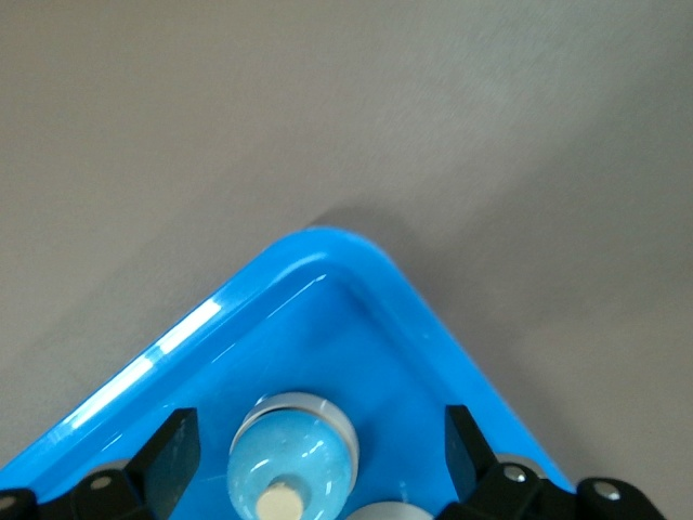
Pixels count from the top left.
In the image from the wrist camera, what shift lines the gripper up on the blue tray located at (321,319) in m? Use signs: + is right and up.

(-0.003, 0.026)

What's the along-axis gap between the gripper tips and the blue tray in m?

0.047

